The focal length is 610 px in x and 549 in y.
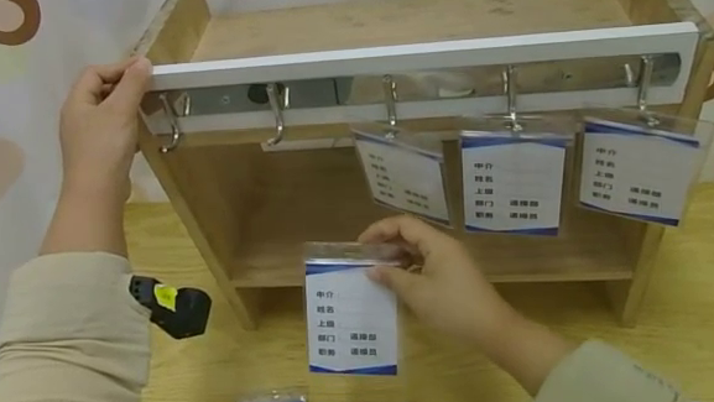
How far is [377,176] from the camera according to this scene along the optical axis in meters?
0.474

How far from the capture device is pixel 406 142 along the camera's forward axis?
403mm

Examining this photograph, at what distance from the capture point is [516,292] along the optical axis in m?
0.679

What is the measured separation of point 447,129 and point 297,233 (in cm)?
28.8

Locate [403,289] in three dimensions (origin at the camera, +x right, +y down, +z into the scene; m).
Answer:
(0.030, 0.064, 0.429)

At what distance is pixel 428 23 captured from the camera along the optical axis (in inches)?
19.97

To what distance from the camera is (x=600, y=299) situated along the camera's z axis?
66.5 cm

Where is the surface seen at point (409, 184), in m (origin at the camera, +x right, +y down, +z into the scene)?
(0.039, -0.014, 0.459)

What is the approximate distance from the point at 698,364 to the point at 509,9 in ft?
1.298

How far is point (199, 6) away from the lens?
21.42 inches

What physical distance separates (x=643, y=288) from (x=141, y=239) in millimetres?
586

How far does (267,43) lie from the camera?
52.0cm

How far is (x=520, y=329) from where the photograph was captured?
1.273ft

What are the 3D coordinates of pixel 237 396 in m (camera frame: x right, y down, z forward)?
(-0.120, 0.212, 0.645)

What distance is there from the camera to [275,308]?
704 millimetres
